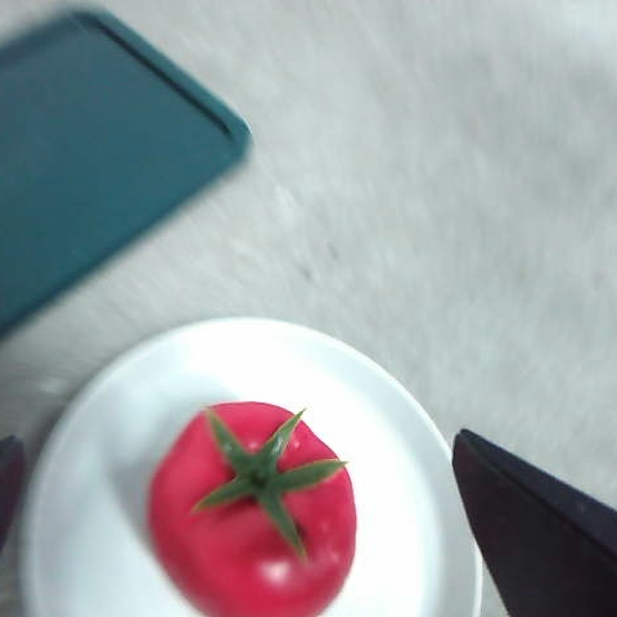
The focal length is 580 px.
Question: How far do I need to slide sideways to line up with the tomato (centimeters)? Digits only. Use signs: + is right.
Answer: 0.3

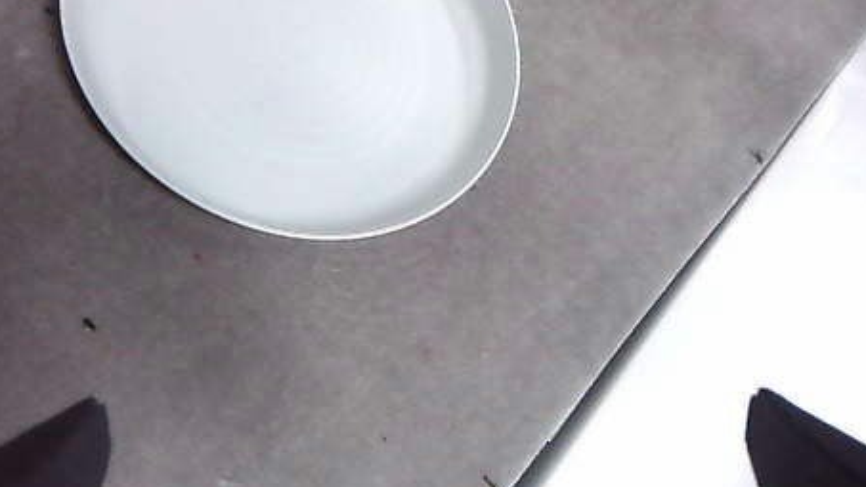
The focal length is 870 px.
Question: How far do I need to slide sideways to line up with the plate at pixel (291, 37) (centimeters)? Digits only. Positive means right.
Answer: -6.0

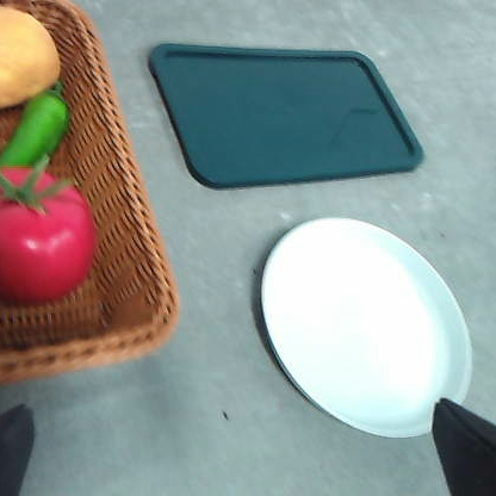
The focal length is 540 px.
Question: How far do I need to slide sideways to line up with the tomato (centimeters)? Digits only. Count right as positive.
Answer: -11.3

